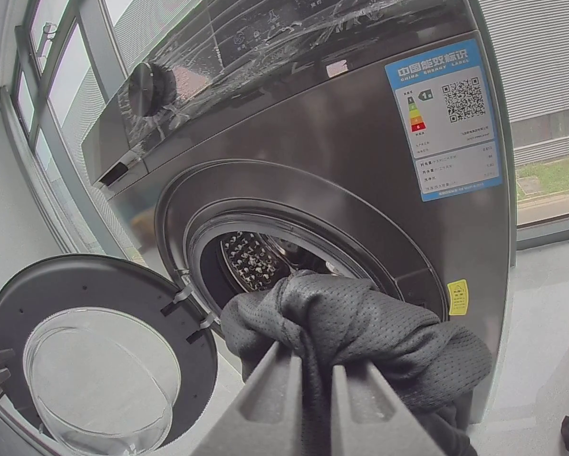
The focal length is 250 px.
| the surface at (426,93) camera distance (centimeters) | 13.8 |
| range the surface at (382,232) to the surface at (262,101) (centimeters) | 15.9 |
| z offset the surface at (382,232) from the surface at (335,32) (centimeters) | 8.6 |
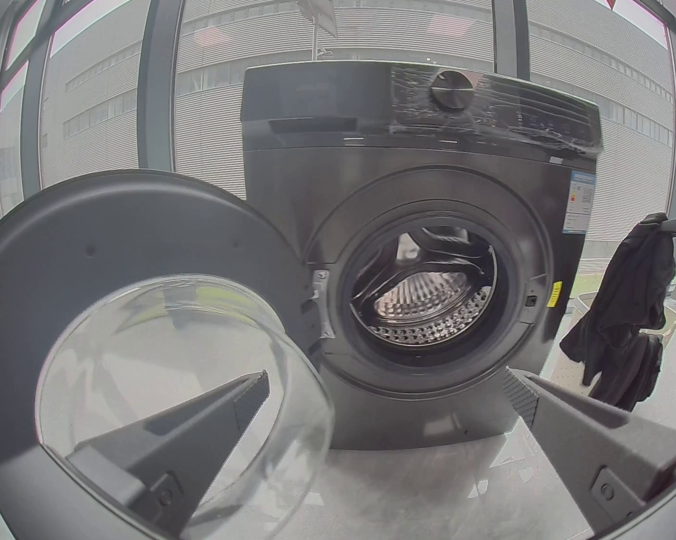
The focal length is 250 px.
| the surface at (576,259) camera distance (centimeters) | 33.3 |
| range the surface at (373,143) to the surface at (484,96) (centimeters) | 17.5 |
| z offset the surface at (192,149) from the surface at (484,96) (centimeters) | 72.1 |
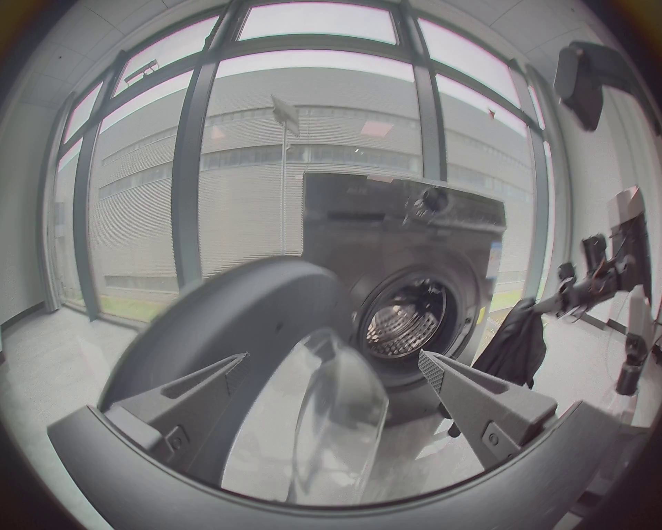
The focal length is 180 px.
| the surface at (235,274) camera distance (centimeters) | 11.8 |
| range the surface at (234,145) to the surface at (334,332) (centimeters) | 114.6 |
